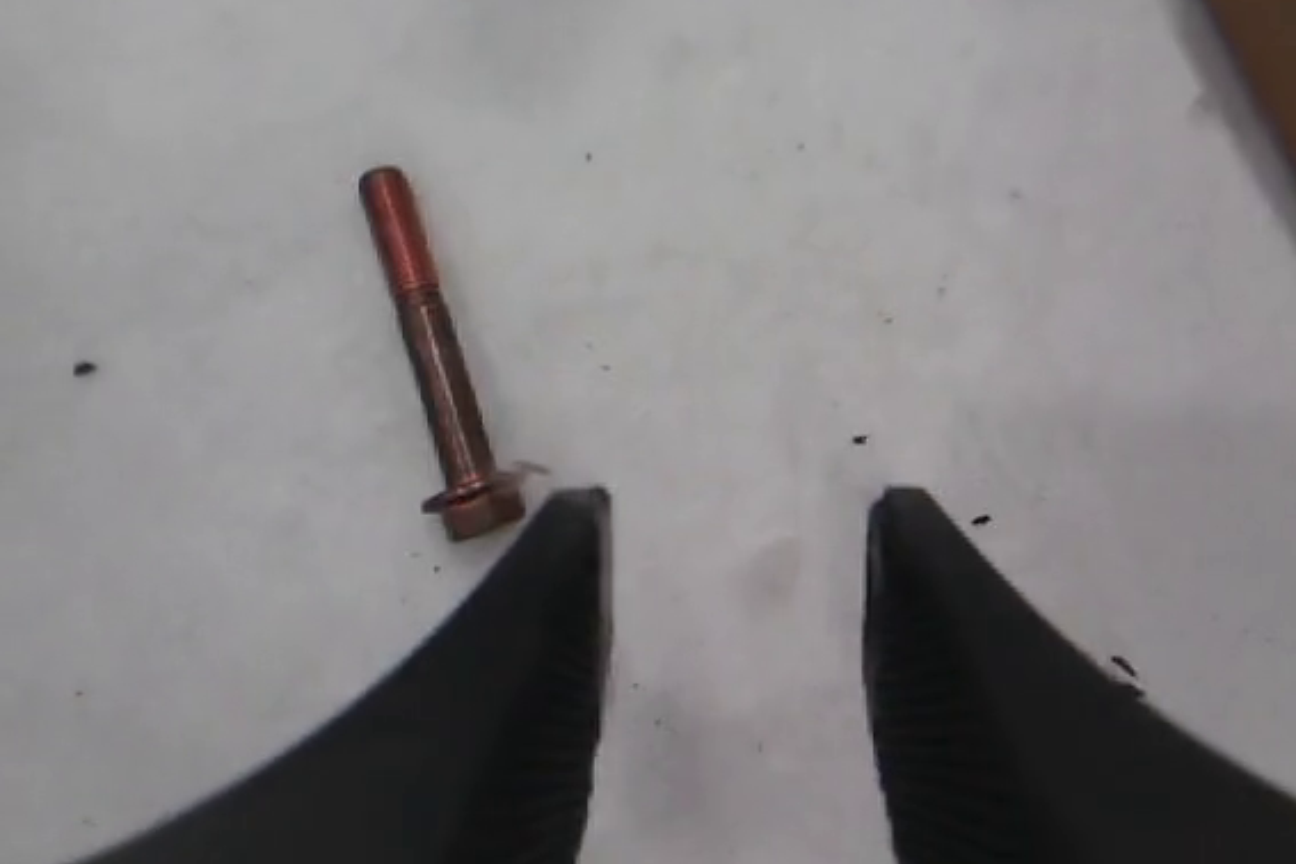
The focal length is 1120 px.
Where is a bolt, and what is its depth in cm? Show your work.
Position in the image: (481, 499)
Opposite edges: (410, 187), (480, 534)
Size in the image = sqrt((480 - 410)**2 + (534 - 187)**2) = 354 px
Real size ~ 6.8 cm
Depth = focal length * real size / size in the image = 1120 * 6.8 / 354 = 21.5 cm
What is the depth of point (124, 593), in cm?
20.5
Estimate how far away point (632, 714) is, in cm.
21.5
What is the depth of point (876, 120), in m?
0.236
